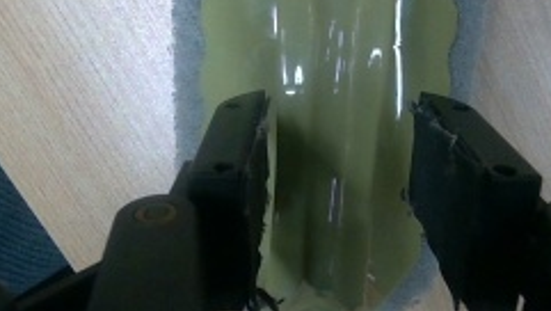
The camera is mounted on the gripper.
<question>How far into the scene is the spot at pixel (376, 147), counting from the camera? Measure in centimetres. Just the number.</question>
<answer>10</answer>
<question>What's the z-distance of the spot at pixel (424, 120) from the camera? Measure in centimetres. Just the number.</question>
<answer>9</answer>
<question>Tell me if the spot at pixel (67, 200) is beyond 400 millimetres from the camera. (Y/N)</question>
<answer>N</answer>
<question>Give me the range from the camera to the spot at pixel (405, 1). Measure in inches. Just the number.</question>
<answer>4</answer>
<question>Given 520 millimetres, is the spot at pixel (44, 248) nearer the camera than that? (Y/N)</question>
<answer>Y</answer>
